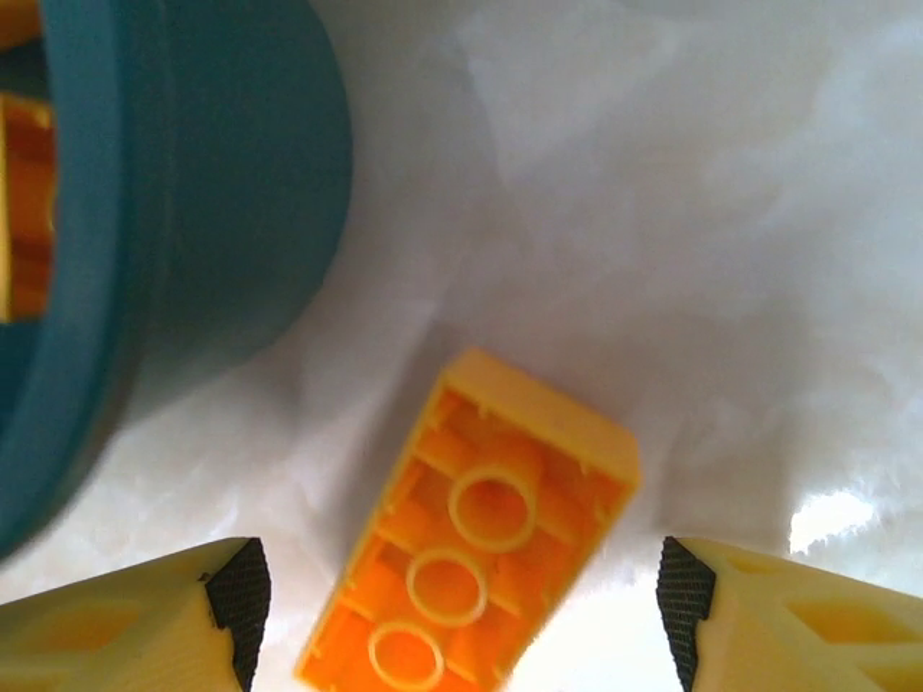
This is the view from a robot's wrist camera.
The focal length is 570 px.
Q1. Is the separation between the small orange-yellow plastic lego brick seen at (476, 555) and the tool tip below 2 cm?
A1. yes

